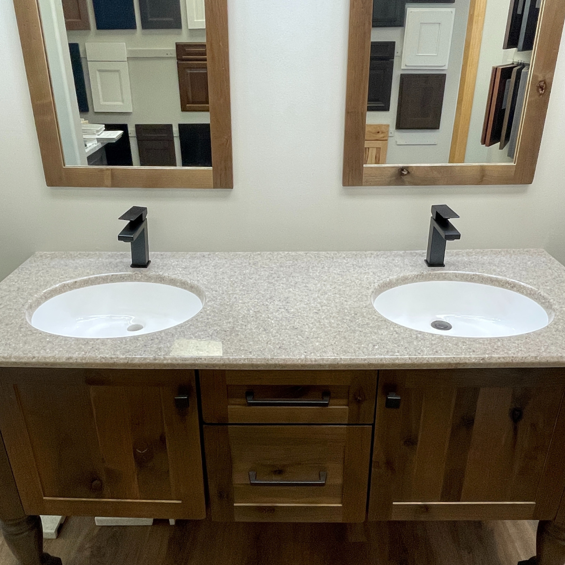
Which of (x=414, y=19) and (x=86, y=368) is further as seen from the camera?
(x=414, y=19)

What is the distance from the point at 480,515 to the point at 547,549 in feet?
0.67

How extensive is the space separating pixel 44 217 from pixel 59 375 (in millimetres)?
623

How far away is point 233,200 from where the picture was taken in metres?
1.47

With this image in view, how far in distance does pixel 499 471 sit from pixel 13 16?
5.29 feet

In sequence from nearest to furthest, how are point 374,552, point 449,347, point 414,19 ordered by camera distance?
1. point 449,347
2. point 414,19
3. point 374,552

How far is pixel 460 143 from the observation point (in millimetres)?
1394

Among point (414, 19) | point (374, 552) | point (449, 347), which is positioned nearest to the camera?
point (449, 347)

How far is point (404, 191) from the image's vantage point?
1.46 metres

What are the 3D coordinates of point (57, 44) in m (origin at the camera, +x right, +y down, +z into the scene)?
(-0.57, -0.61, 1.31)

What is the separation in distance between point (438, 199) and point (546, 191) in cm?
31

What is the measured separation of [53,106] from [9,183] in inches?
10.6

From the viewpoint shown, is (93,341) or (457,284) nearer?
(93,341)

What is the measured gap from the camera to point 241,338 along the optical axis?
1083 millimetres

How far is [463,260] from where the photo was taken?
1.47 m

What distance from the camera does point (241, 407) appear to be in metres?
1.10

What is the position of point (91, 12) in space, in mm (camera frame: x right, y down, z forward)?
(-475, -672, 1271)

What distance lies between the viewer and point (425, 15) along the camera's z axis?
1.27 metres

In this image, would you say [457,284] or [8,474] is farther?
[457,284]

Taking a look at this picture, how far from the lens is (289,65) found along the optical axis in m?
1.33

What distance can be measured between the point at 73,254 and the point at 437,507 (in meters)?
1.20

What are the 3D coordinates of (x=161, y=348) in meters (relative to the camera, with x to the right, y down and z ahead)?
(-0.25, 0.13, 1.04)

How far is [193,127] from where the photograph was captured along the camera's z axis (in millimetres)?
1362
